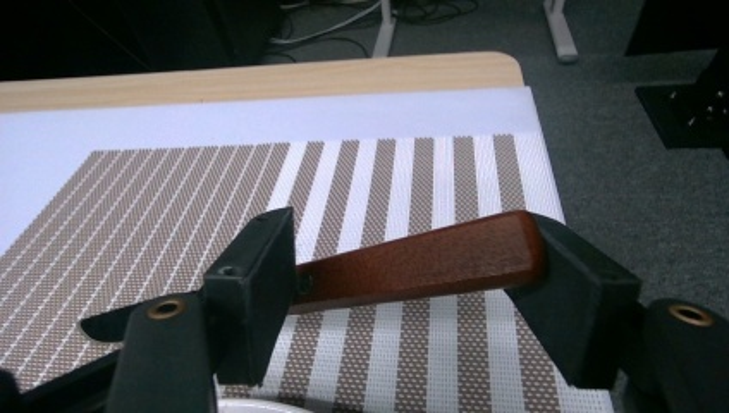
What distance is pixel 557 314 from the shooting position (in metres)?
0.076

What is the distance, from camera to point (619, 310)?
0.066 metres

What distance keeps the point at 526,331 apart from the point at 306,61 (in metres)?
1.758

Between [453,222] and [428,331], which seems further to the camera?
[453,222]

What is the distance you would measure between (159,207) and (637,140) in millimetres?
1421

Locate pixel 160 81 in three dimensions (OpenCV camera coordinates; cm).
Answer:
(-20.3, -12.4, 37.1)

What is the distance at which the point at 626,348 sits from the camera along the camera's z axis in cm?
6.7

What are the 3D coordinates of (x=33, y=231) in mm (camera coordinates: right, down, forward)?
(-202, 15, 226)

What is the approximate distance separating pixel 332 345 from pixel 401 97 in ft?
0.578

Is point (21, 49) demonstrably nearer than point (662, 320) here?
No

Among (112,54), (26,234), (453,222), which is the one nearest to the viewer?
(453,222)

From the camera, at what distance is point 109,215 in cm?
22.6

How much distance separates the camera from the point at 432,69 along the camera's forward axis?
320mm

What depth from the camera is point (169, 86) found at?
0.362 meters

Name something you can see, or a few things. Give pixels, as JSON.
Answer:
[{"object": "knife", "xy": [422, 262]}]

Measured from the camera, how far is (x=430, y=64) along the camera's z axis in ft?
1.070

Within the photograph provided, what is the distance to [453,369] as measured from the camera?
0.144 m

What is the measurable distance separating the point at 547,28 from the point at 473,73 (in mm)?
1709
